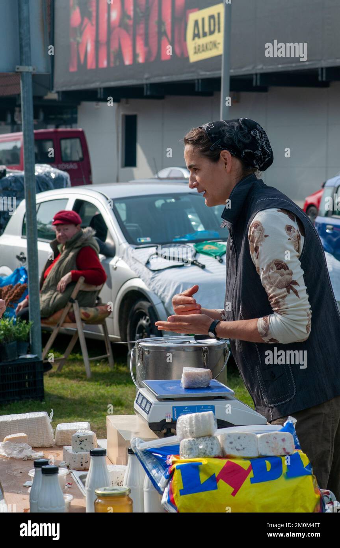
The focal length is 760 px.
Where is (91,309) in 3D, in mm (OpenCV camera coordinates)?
(-773, 350, 7461)

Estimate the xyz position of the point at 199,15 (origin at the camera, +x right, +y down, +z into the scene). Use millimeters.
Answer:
(868, -7678, 22656)

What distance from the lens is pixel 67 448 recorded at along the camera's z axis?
3.09 metres

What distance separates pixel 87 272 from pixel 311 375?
5.02 m

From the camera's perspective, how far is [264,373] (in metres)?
2.62

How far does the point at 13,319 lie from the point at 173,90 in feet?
69.9

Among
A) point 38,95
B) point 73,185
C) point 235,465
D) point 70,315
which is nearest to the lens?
point 235,465

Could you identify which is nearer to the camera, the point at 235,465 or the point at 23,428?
the point at 235,465

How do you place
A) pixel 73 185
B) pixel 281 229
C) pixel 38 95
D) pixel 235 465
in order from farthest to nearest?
pixel 38 95
pixel 73 185
pixel 281 229
pixel 235 465

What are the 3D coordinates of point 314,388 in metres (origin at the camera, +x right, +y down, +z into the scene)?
(0.49, 0.39, 2.56)

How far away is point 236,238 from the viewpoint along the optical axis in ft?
8.98

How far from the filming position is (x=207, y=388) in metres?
2.62

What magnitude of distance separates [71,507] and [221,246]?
16.9 feet

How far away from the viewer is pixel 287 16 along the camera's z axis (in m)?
19.8

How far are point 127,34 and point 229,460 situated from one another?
25627 mm

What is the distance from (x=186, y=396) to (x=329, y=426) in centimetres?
51

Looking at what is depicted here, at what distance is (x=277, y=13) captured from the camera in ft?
66.0

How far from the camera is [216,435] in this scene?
2.16 metres

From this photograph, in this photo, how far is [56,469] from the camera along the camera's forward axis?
2178 millimetres

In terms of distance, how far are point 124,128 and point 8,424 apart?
92.5 ft

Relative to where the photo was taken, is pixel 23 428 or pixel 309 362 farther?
pixel 23 428

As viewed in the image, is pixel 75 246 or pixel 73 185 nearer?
pixel 75 246

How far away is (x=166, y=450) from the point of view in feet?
7.20
